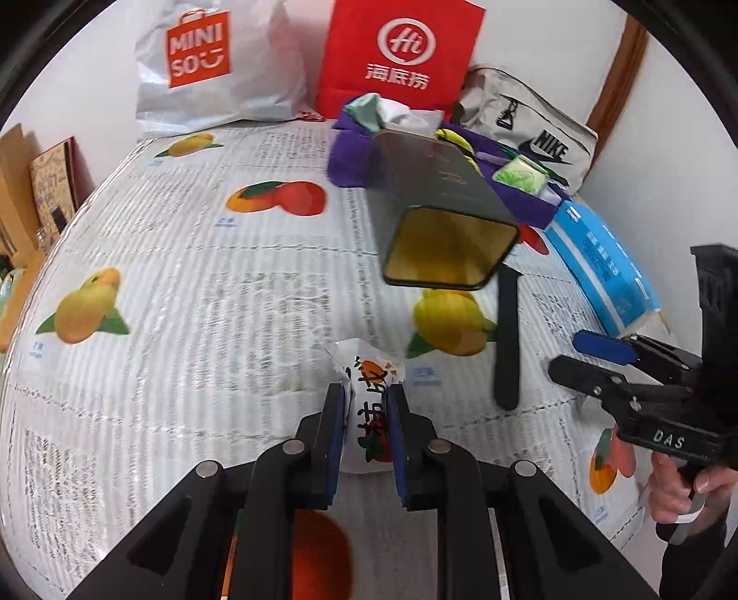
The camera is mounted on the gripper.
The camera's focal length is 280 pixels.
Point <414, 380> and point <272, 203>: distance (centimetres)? Approx. 16.9 cm
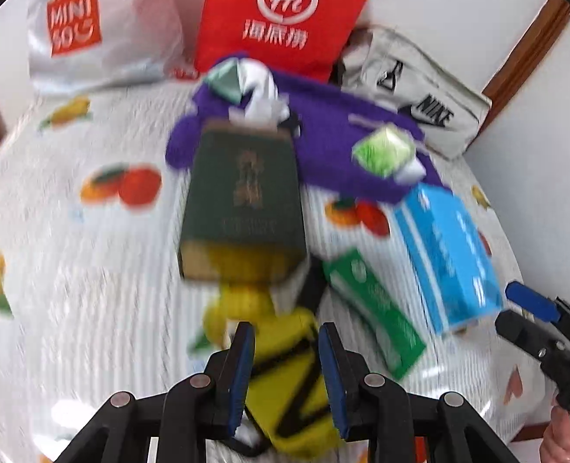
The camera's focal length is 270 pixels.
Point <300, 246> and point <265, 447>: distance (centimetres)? Approx. 14.0 cm
